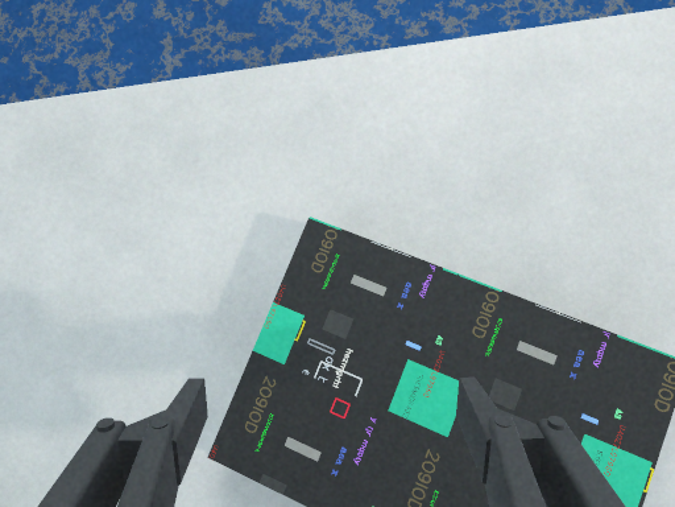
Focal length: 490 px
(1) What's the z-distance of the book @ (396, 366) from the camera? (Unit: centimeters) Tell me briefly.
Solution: In this image, the depth of the book @ (396, 366) is roughly 21.5 centimeters.
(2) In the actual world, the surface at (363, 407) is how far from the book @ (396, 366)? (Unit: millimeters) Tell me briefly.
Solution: The segment joining the surface at (363, 407) and the book @ (396, 366) has a length of 23 millimeters.
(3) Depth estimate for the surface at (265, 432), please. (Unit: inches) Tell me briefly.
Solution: The distance from the camera to the surface at (265, 432) is 8.5 inches.
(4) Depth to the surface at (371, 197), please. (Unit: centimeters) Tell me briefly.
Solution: The estimated depth of the surface at (371, 197) from the camera is 25.1 centimeters.
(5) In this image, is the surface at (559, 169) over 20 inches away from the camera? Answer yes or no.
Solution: no
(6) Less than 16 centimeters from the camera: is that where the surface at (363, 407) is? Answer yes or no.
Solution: no
